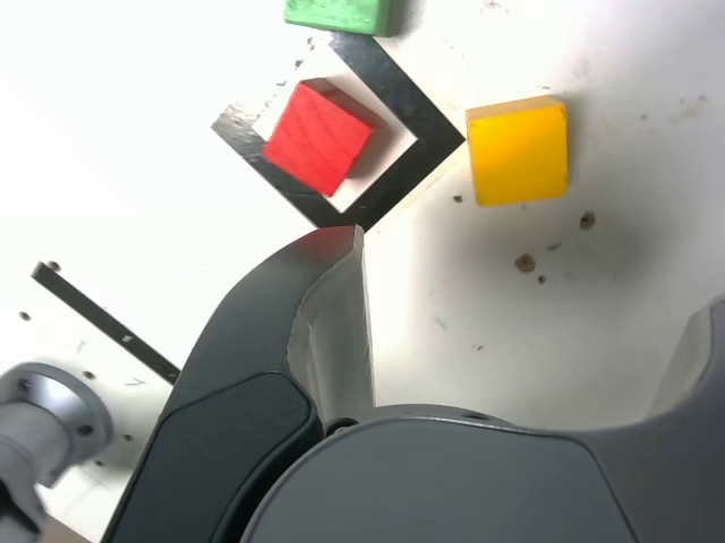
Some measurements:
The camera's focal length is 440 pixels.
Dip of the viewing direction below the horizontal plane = 62 degrees
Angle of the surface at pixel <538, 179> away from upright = 88 degrees
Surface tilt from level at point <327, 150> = 1 degree
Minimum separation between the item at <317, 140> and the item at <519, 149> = 4.2 cm
